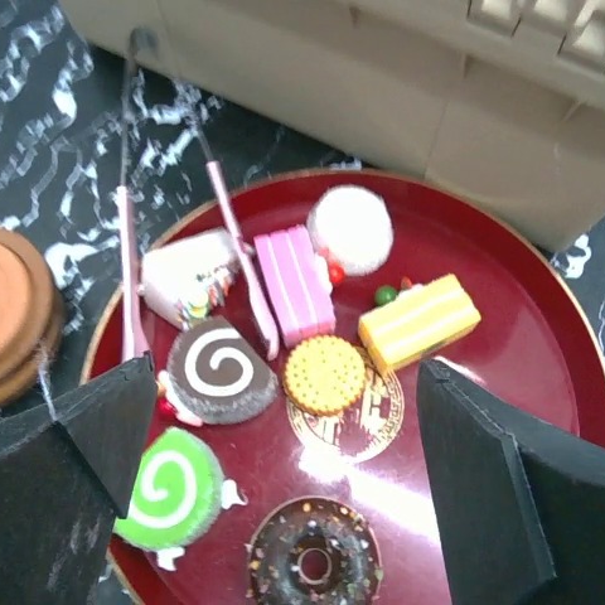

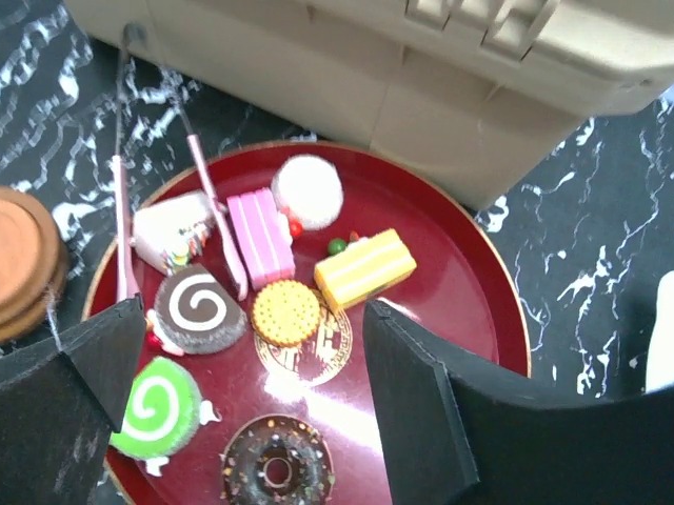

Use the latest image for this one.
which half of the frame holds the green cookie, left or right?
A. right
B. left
B.
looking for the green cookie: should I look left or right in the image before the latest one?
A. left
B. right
A.
